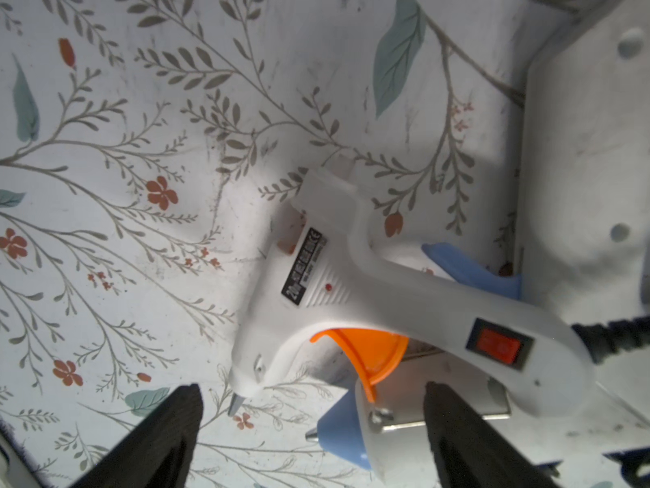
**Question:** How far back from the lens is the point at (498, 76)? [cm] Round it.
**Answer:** 11

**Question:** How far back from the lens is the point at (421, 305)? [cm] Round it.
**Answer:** 9

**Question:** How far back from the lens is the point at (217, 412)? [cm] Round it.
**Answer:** 16

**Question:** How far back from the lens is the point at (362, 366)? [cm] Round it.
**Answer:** 11

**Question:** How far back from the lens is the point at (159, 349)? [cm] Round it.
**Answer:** 15

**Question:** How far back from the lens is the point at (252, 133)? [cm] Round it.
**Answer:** 12

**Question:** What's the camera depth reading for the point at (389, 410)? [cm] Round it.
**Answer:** 11

